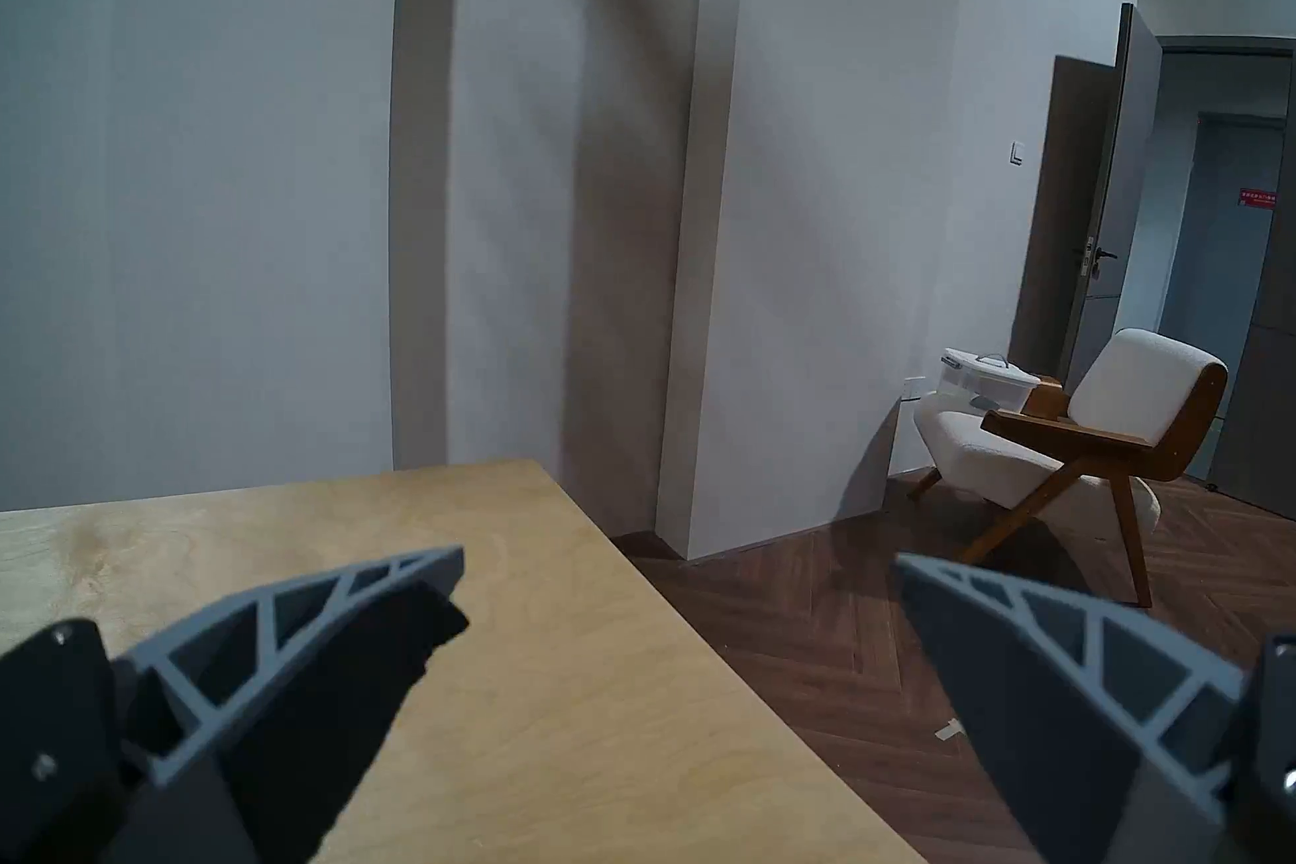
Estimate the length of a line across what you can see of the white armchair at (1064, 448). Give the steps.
Real size ~ 76.1 cm
Opposite edges: (918, 412), (1176, 477)
Size in the image = sqrt((1176 - 918)**2 + (477 - 412)**2) = 266 px
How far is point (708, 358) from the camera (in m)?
1.718
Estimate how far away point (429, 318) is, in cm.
148.9
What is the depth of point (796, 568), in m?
1.900
